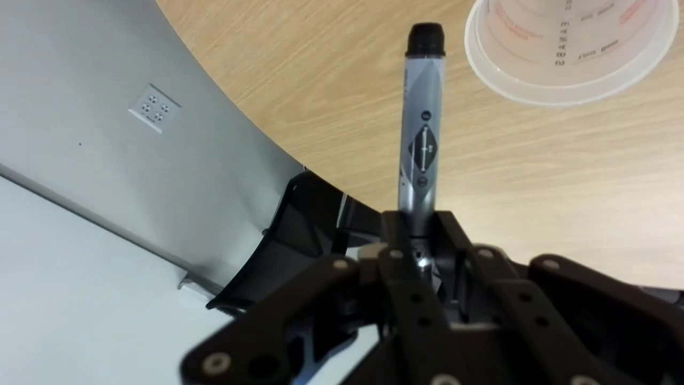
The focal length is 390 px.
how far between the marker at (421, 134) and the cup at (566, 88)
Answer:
5.3 inches
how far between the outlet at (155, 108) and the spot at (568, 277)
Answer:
55.5 inches
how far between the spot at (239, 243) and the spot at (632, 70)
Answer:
53.7 inches
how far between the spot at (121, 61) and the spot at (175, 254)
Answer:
25.1 inches
